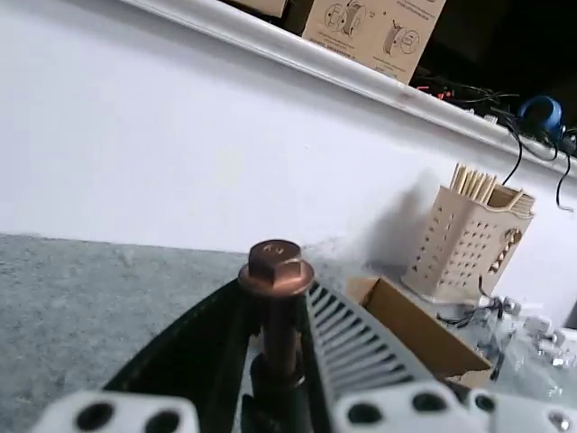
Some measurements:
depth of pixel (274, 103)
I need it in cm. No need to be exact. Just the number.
53
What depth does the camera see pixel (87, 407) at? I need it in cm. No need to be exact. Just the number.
8
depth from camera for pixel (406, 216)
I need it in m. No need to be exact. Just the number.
0.69
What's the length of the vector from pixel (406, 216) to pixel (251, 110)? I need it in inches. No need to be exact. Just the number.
13
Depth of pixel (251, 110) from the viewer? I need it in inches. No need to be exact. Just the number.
20
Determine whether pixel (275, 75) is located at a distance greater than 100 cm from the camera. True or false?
false
